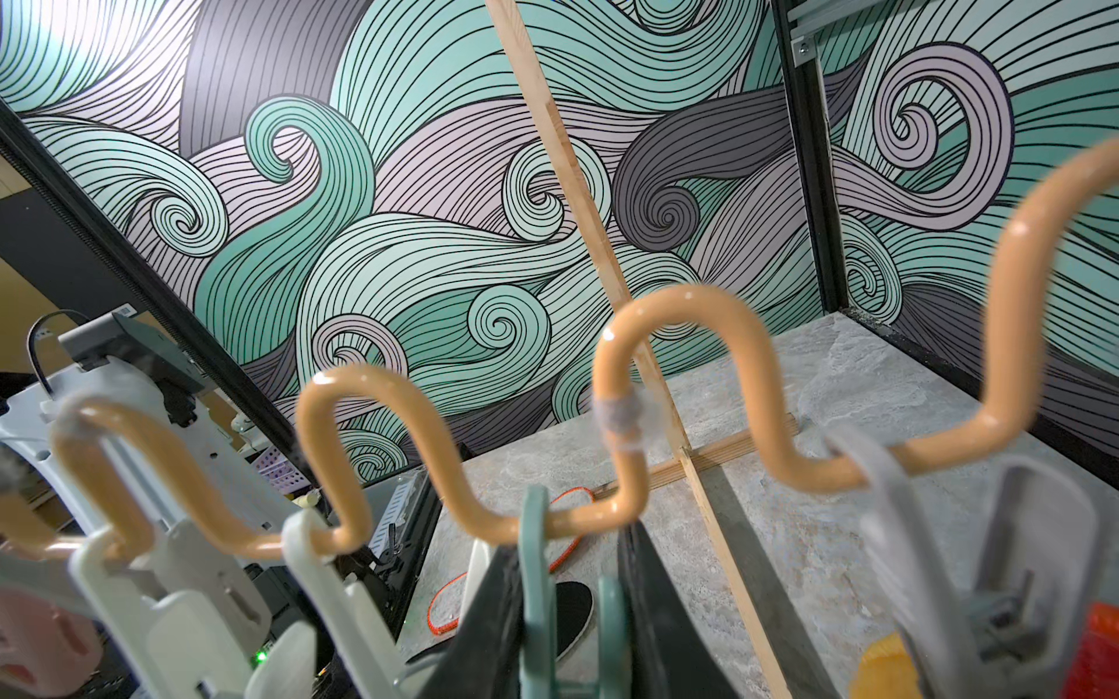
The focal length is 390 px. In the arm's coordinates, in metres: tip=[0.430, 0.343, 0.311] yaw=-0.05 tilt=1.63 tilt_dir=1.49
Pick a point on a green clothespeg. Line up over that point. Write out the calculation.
Green clothespeg: at (537, 545)
Where the gripper would land: (571, 569)
Gap right in the picture ≈ 0.003 m
Gap up in the picture ≈ -0.011 m, after correcting for the viewing angle (in raw pixels, the point is above the landing spot)
Picture right, in the arm's axes = (cos(yaw), sin(yaw)) = (cos(-0.05), sin(-0.05)) = (0.999, -0.050)
Picture up, in the arm's axes = (-sin(yaw), cos(yaw)) = (0.050, 0.999)
Move = gap right · picture right + gap up · picture up = 0.003 · (0.999, -0.050) + (-0.011) · (0.050, 0.999) = (0.002, -0.011) m
Goal = tip + move = (0.430, 0.343) + (0.002, -0.011) = (0.432, 0.332) m
Length of the move = √(0.002² + (-0.011)²) = 0.011 m
Already lined up (within 0.02 m)? 0.011 < 0.02, so yes
